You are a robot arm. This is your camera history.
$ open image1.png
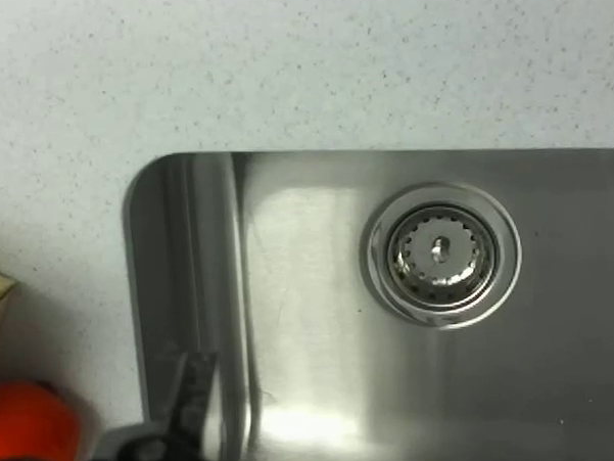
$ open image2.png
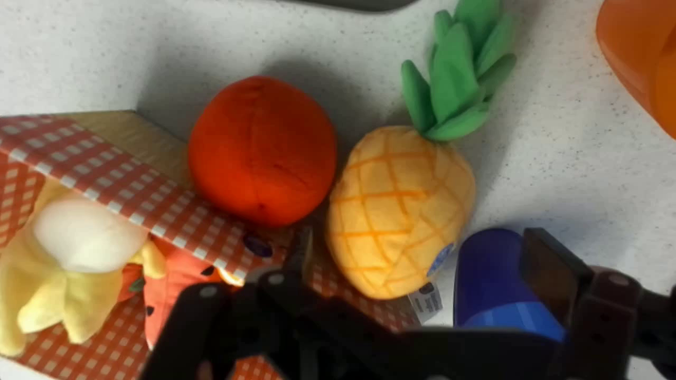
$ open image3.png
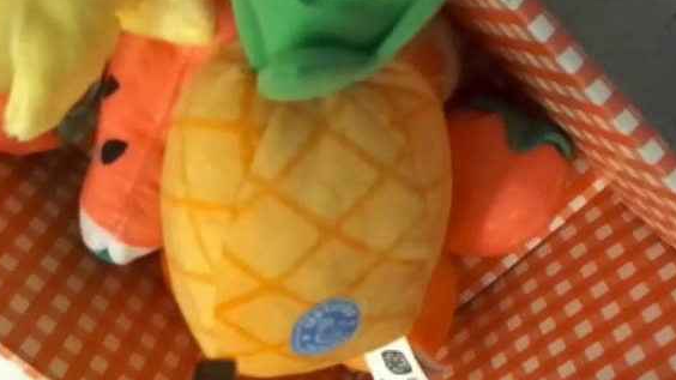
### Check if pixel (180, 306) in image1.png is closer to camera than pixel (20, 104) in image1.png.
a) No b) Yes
a

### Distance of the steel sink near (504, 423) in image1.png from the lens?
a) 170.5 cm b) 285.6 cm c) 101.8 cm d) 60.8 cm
d

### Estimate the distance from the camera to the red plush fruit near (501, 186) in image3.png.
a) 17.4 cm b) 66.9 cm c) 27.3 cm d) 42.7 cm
c

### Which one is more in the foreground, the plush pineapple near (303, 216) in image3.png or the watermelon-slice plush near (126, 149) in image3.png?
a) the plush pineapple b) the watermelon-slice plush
a

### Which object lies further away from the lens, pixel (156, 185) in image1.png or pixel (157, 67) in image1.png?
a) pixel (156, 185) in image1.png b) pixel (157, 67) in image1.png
a

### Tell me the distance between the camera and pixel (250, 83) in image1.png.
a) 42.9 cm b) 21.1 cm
a

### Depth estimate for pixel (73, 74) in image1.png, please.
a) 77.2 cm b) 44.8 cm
b

